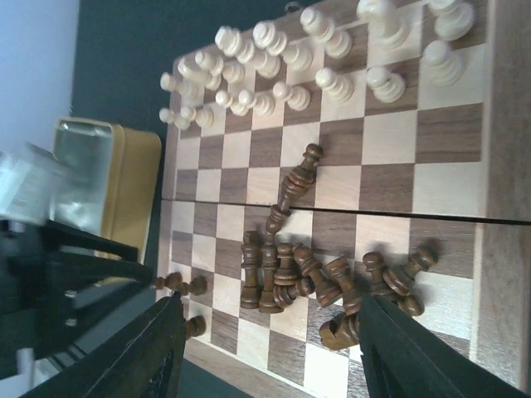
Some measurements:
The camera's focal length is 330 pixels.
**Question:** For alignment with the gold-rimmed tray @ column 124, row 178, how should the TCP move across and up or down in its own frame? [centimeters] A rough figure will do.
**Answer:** left: 16 centimeters, down: 6 centimeters

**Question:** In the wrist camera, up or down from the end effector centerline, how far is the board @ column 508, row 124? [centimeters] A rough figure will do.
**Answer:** up: 4 centimeters

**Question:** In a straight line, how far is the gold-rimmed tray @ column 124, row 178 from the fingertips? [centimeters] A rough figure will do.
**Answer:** 30 centimeters

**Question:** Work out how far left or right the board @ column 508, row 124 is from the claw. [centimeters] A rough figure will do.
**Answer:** right: 11 centimeters

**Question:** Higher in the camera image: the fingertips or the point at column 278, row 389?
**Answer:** the fingertips

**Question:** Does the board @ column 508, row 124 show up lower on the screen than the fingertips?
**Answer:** no

